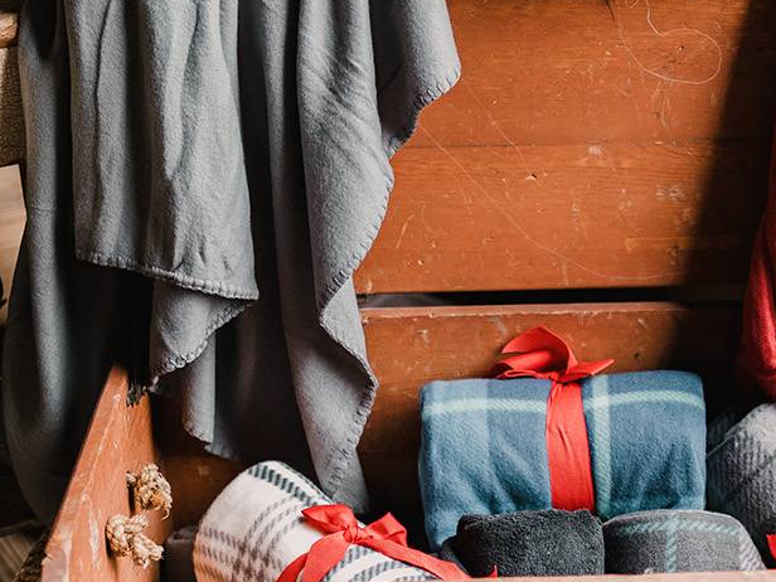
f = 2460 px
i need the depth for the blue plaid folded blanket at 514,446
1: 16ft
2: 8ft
2
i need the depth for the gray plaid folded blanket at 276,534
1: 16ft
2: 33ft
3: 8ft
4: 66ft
3
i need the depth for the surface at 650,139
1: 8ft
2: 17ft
1
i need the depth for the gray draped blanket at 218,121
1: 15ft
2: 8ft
2
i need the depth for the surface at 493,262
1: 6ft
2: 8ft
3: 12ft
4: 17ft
2
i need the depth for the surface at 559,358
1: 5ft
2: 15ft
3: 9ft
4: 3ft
3
